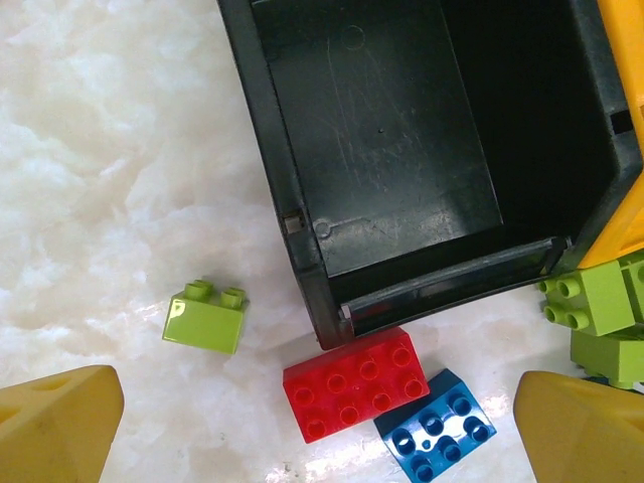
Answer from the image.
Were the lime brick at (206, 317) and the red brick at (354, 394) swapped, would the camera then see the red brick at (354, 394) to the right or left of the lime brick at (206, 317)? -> left
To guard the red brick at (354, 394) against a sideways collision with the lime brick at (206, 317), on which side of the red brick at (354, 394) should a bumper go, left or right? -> left
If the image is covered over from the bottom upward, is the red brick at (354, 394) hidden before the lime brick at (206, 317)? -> yes
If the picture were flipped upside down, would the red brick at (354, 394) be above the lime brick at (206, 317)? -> yes
